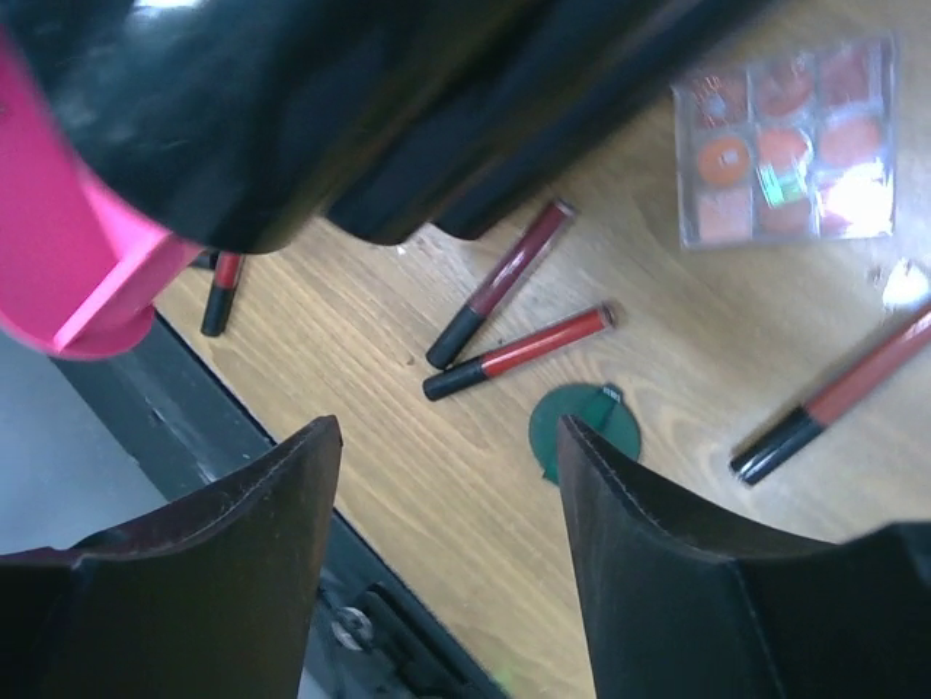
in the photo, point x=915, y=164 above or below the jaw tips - above
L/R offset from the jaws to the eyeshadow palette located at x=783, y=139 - 0.122 meters right
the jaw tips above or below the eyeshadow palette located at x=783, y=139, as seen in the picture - below
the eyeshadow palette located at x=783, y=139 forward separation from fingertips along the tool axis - 0.112 meters
